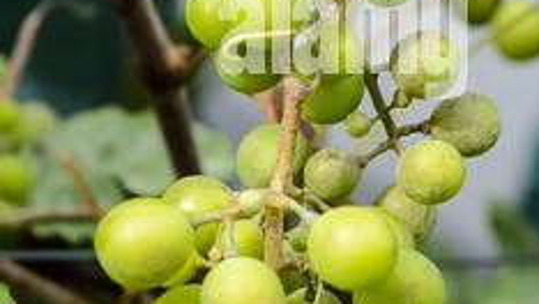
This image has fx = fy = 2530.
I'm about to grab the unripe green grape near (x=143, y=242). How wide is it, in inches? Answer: 0.7 in wide.
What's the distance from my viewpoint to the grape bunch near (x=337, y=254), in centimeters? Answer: About 42.0 cm.
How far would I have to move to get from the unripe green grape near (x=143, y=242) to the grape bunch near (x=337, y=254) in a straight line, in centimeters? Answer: My estimate is 3.4 cm.
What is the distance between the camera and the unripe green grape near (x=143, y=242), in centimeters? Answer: 42.8 cm or so.
